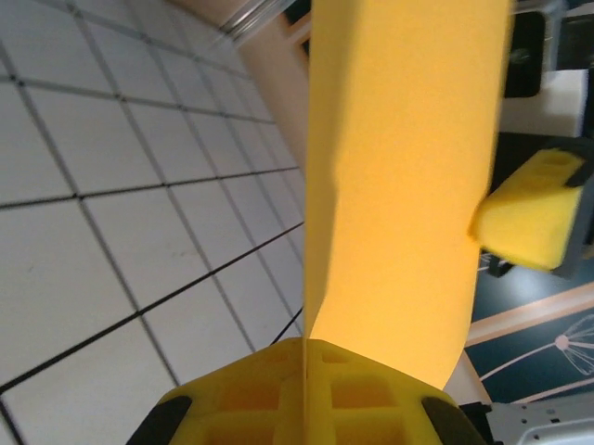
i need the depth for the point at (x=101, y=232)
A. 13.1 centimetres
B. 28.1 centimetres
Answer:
B
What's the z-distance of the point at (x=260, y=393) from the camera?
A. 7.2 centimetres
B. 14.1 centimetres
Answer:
A
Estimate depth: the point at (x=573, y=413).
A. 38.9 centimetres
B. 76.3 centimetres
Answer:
A
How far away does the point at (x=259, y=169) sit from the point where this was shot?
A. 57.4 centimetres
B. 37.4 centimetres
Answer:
A
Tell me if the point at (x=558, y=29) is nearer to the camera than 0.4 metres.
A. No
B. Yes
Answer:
B
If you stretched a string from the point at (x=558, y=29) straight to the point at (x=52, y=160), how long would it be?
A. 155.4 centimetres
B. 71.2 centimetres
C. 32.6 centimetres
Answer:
C
